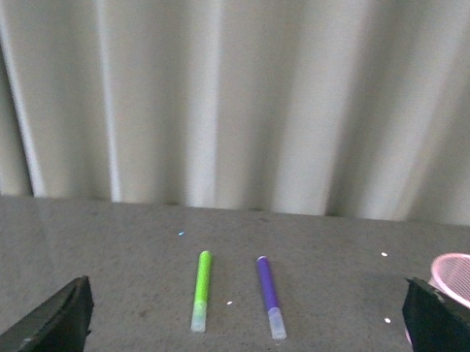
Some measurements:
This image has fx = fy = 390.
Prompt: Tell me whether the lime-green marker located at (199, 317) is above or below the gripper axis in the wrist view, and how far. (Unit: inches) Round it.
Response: I'd say 10 inches down.

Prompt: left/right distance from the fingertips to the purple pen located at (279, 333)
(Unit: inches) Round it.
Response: Just about 3 inches to the right.

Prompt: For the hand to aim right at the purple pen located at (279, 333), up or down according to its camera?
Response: Down from the camera's view.

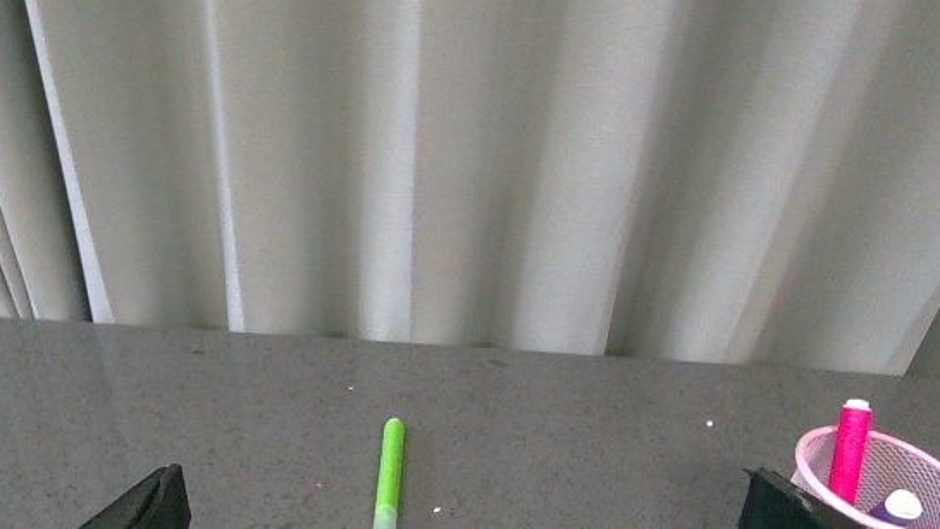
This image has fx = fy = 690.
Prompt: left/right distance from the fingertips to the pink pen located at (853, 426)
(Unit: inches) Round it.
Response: Just about 10 inches to the right.

